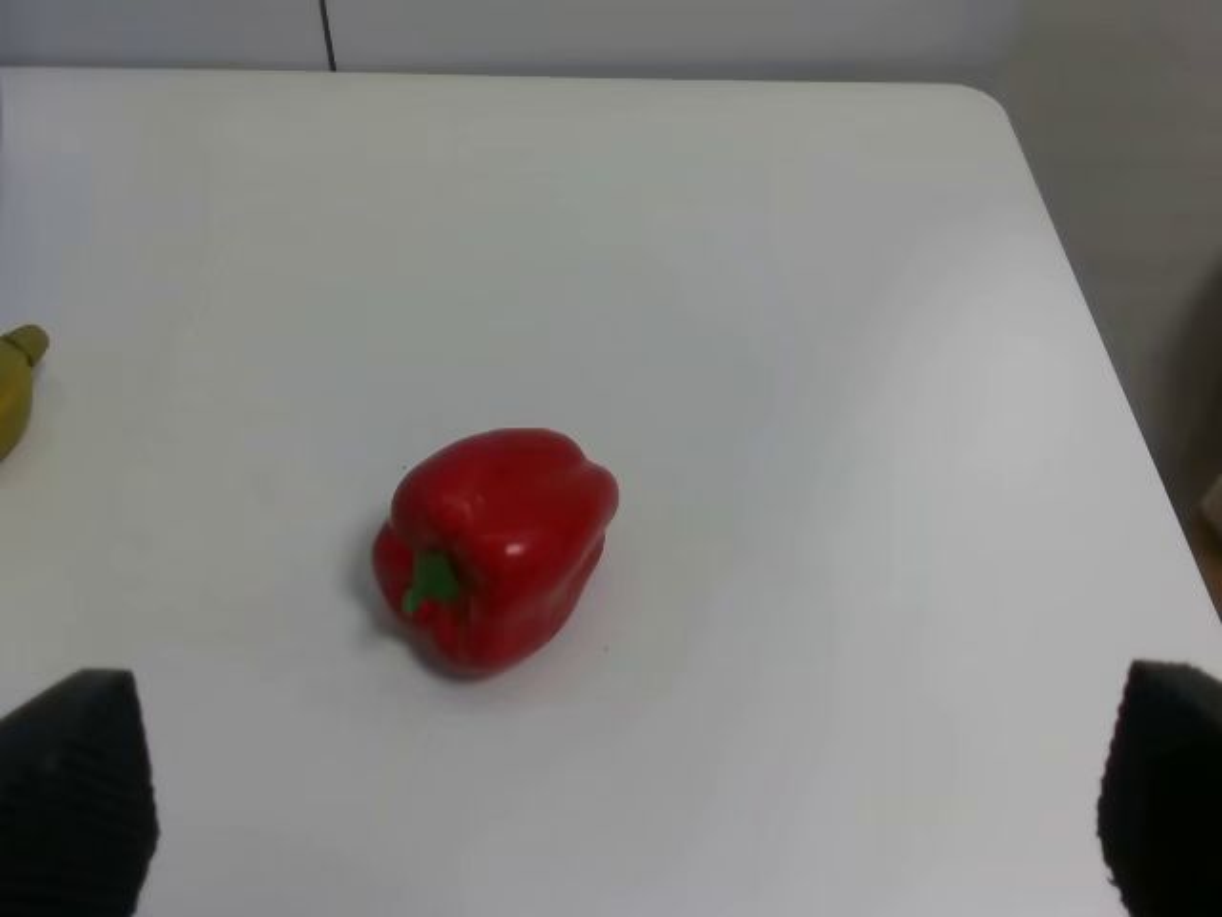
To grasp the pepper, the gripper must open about 0.075 meters.
